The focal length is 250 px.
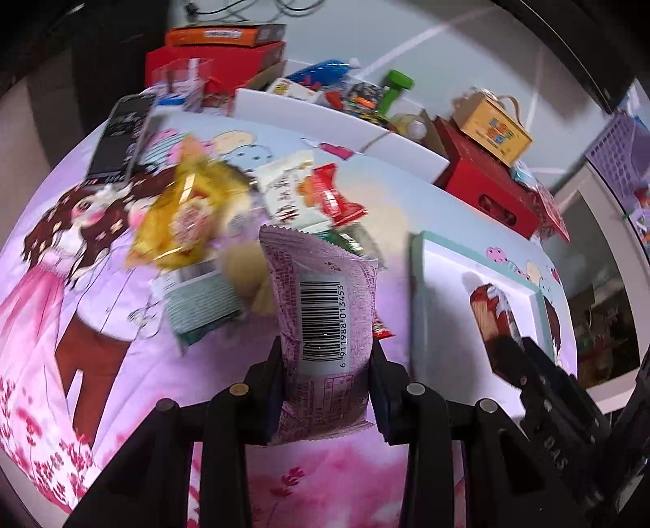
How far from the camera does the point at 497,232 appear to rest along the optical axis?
0.407 m

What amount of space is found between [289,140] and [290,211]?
0.177 metres

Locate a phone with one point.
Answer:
(122,138)

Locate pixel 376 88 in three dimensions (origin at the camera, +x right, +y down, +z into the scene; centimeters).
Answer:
(13.6, -49.2, 49.3)

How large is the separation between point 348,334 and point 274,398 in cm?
3.8

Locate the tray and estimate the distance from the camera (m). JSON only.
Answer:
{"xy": [459, 325], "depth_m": 0.266}

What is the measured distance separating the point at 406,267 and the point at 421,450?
0.828 feet

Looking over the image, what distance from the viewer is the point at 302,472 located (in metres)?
0.156

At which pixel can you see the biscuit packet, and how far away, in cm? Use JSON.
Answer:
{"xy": [492, 309], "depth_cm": 15.1}

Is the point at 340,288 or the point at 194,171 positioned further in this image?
the point at 194,171

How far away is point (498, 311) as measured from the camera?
0.147 metres

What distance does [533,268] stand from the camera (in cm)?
38.8

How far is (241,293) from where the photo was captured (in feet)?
0.628

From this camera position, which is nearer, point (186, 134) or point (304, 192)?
point (304, 192)

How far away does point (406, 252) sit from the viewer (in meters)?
0.295

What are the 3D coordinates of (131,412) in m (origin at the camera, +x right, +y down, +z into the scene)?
(-0.155, 0.107, 0.135)

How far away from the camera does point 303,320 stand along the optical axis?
9.6 centimetres

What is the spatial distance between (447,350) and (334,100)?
53.5 centimetres

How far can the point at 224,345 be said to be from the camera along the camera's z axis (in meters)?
0.188

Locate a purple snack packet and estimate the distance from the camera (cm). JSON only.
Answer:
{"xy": [321, 317], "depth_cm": 9.6}

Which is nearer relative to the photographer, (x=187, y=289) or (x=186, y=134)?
(x=187, y=289)
